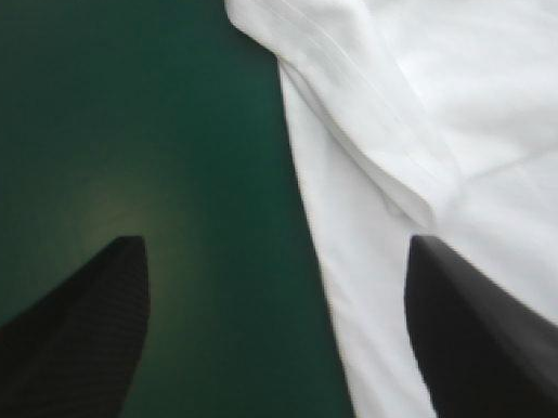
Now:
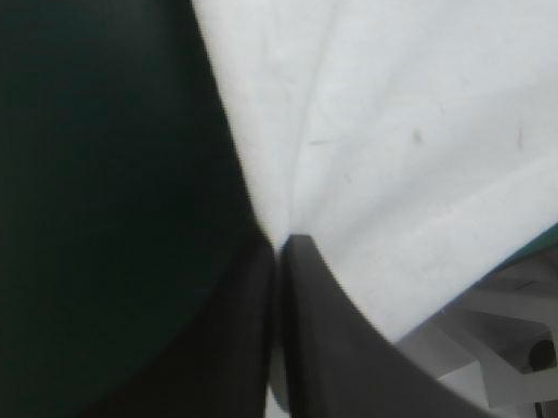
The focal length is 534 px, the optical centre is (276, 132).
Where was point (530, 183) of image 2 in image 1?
out of view
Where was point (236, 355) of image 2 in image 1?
on the gripper
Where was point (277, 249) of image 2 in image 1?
on the gripper
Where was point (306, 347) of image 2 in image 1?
on the gripper
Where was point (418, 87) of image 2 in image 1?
out of view
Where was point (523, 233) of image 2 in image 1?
out of view
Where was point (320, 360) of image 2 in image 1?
on the gripper
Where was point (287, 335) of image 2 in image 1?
on the gripper
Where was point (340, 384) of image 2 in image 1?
on the gripper
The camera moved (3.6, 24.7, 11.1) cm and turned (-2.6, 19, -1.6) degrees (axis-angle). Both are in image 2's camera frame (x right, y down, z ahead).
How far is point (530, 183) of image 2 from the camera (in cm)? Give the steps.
In image 1: out of view, so can't triangulate
Estimated depth ≈ 20.3 cm
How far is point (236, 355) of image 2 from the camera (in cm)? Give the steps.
In image 1: it moves with the camera, so can't triangulate
Estimated depth ≈ 7.2 cm
